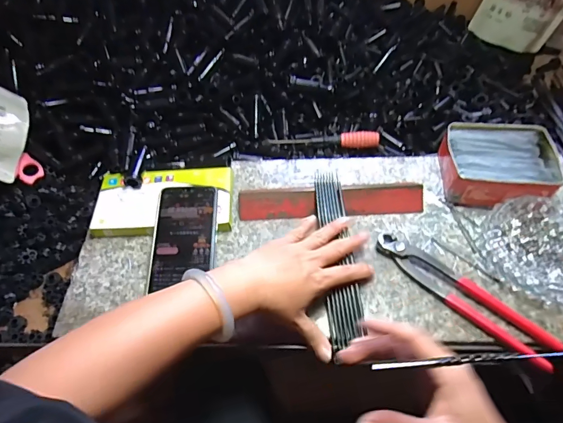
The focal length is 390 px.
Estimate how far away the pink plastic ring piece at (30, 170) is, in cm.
55.1
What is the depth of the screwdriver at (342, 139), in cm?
56.4
